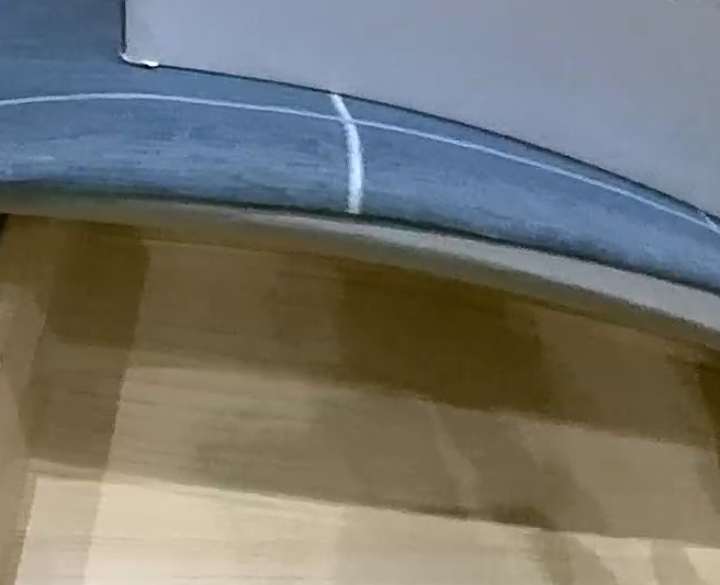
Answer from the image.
Give an estimate of the distance between the point at column 516, row 254 and the point at column 677, row 437. Give it in millimetres.
Answer:
235
Give an estimate of the distance between the point at column 29, row 127 and the point at column 214, row 260. Give it in millimetres.
Answer:
179
Give an estimate of the distance between the point at column 372, row 53 and the point at column 425, row 120. Give it in millimetres.
Answer:
22
How far is the point at column 442, row 107 from where the picture was taken in millimetres?
Answer:
185
Say the depth of the point at column 29, row 127. Give it in millimetres.
Answer:
137
